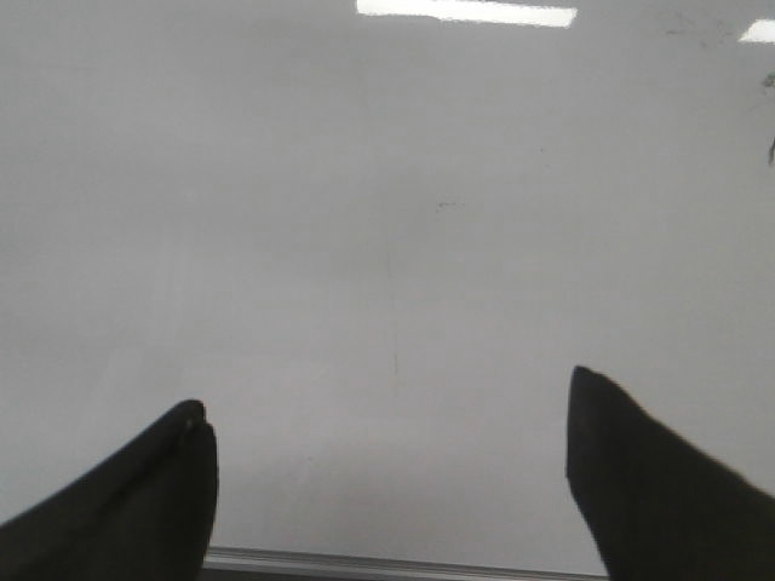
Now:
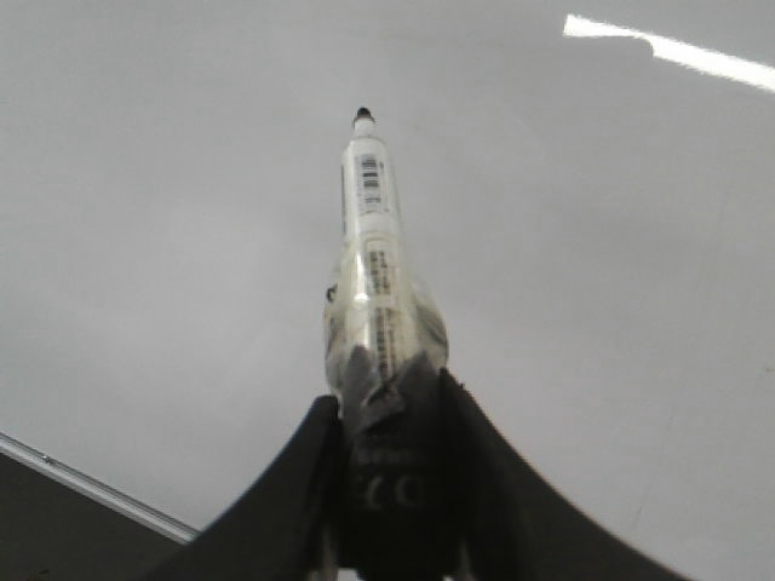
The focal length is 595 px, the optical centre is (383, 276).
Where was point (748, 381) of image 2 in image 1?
[440, 218]
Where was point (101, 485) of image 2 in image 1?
out of view
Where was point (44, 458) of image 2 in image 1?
out of view
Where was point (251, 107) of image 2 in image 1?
out of view
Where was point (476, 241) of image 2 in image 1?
[190, 161]
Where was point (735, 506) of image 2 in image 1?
[469, 326]
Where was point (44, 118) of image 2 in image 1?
out of view
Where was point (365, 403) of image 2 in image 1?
moved
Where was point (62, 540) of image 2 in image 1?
out of view
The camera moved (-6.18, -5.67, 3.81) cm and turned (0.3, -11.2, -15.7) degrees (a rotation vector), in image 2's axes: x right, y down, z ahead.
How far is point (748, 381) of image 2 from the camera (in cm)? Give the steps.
In image 1: (440, 218)
Lens distortion: small
Without the rotation = (440, 218) rotated by (-0.3, 11.2, 15.7) degrees = (574, 253)
Parallax in x = 574 - 748 = -174 px
Pixels from centre = 574 - 383 = 191 px
Depth = (focal length · move right - pixels from centre · move ahead) / parallax = (595 · (-6.18) - 191 · 3.81) / (-174) = (-3677.1 - 727.71) / (-174) = -4404.81 / (-174) = 25.3 cm
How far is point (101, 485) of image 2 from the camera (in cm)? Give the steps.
In image 1: out of view, so can't triangulate
Estimated depth ≈ 42.4 cm
